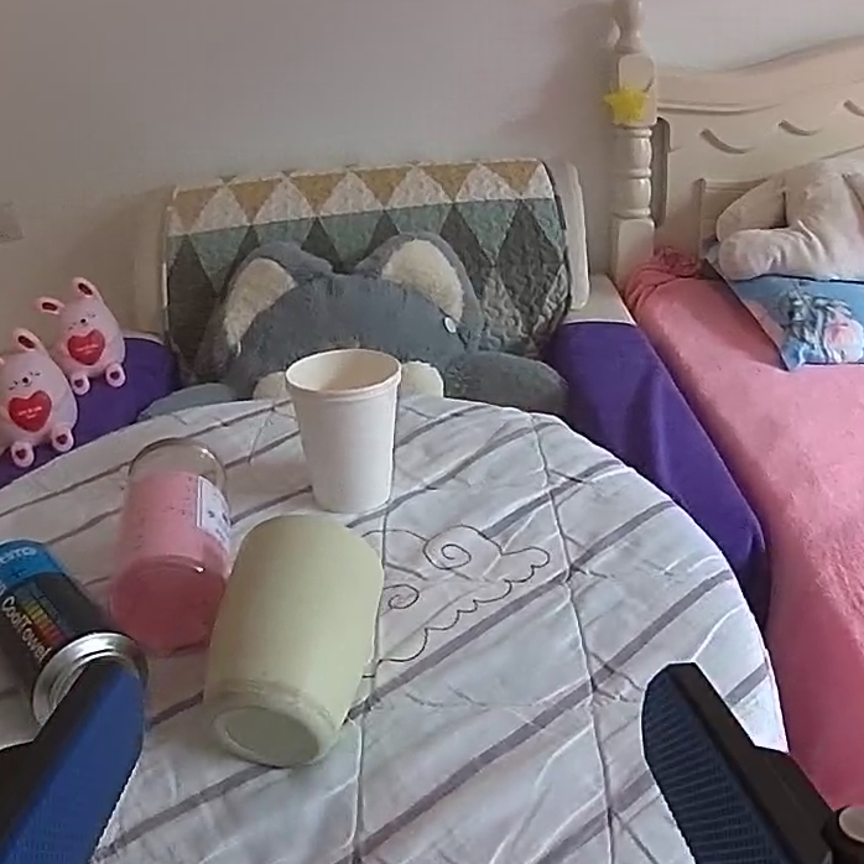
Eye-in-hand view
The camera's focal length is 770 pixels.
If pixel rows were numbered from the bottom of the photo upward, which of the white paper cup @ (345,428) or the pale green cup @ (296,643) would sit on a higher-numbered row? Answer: The white paper cup
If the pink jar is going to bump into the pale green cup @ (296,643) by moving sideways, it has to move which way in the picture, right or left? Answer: Right
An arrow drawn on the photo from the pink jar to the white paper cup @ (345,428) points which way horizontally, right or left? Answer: Right
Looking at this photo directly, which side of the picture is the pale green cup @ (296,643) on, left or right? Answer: Left
